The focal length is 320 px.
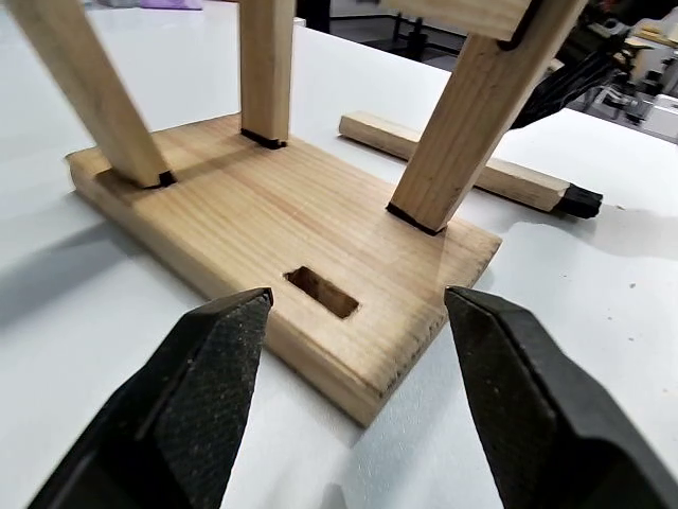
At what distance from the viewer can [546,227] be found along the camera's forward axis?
0.27 meters

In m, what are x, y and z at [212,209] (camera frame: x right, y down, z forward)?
(-0.078, -0.038, 0.184)

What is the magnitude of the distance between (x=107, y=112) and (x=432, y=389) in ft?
0.69

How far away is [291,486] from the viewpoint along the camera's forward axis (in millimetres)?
115

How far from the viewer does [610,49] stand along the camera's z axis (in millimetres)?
207

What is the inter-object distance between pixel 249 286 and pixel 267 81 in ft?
0.54

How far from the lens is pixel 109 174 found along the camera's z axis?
0.19 metres

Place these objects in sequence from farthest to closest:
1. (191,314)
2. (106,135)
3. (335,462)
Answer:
(106,135)
(335,462)
(191,314)

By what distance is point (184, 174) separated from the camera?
0.21 metres

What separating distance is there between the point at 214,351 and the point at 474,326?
0.195 feet

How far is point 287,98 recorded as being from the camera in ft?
0.80

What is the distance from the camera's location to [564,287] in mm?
216

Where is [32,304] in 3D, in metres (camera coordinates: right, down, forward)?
(-0.151, 0.014, 0.153)

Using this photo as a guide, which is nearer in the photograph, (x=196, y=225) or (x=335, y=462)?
(x=335, y=462)

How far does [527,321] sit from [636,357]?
0.17m

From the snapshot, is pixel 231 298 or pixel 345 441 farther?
pixel 345 441

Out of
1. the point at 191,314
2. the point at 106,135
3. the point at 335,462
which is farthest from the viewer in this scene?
the point at 106,135

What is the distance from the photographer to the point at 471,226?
0.698 feet

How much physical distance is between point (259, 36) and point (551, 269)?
0.26 m

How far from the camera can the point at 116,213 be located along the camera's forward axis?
0.19 m

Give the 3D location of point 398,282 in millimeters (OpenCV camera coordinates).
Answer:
(26, 4, 163)

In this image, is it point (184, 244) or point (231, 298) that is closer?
point (231, 298)

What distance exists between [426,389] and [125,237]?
0.19 metres
